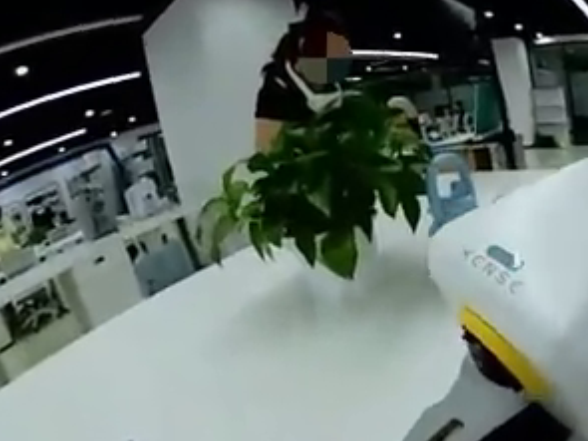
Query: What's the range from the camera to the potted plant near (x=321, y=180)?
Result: That's 58.6 cm.
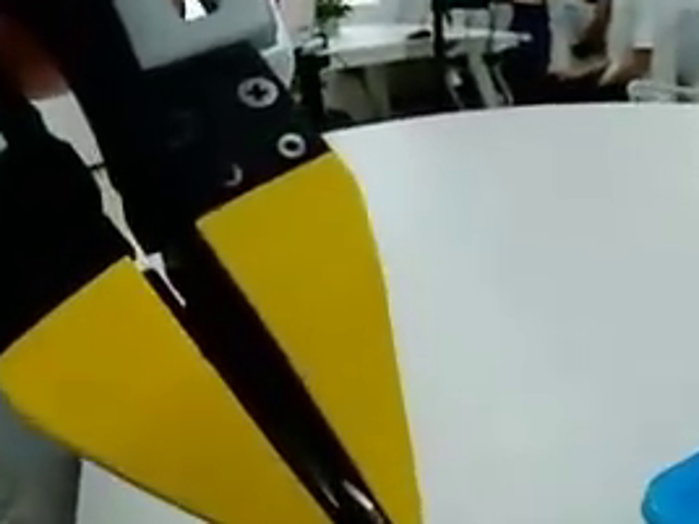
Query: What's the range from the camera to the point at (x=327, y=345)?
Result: That's 6.0 cm.
